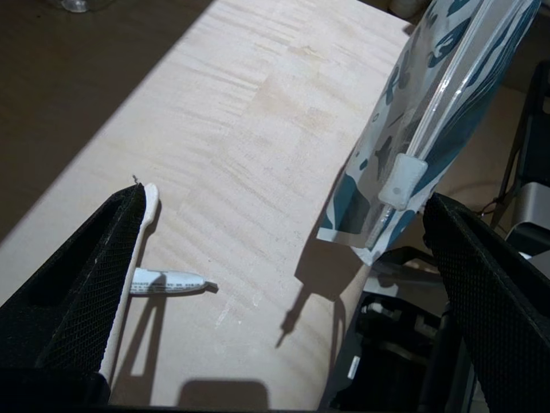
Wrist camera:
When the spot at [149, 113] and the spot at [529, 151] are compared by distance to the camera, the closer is the spot at [149, 113].
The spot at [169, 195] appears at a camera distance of 23.7 cm.
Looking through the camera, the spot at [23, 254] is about 20.7 cm away.
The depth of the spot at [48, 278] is 7.9 cm.
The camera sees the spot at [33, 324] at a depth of 6.8 cm.
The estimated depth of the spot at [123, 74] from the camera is 27.3 cm.
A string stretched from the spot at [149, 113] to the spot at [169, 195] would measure 6.7 cm.
